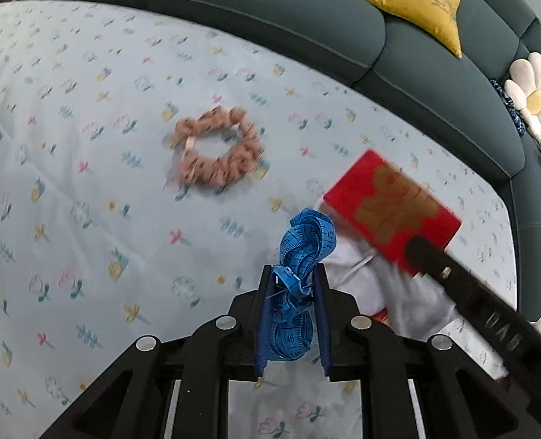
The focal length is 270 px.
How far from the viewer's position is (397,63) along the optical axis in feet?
1.790

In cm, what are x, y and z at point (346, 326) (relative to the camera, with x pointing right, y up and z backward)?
(2.3, -3.4, -7.6)

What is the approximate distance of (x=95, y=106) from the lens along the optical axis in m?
0.191

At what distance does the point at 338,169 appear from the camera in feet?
0.805

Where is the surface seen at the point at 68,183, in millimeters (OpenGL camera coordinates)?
(-162, 25, -165)

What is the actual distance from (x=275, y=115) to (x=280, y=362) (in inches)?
8.61

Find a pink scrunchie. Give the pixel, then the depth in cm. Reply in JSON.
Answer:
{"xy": [219, 152], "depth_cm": 21.4}

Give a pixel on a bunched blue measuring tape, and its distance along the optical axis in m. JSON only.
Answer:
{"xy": [307, 242], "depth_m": 0.124}

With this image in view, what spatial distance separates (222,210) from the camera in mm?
198

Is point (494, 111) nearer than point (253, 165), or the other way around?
point (253, 165)

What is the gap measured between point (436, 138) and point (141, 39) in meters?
0.826

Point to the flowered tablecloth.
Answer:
(55, 139)

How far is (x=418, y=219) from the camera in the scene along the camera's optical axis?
0.160 m

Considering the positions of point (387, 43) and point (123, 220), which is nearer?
point (123, 220)

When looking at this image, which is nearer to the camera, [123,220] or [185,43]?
[123,220]

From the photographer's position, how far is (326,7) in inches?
19.52

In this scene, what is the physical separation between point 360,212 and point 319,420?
6.50 inches

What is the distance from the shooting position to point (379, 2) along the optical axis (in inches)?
21.84

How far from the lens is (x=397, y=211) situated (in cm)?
16.6

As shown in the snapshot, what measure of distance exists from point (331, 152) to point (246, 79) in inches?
4.65

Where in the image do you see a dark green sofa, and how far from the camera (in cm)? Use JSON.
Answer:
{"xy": [292, 10], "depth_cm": 49.7}
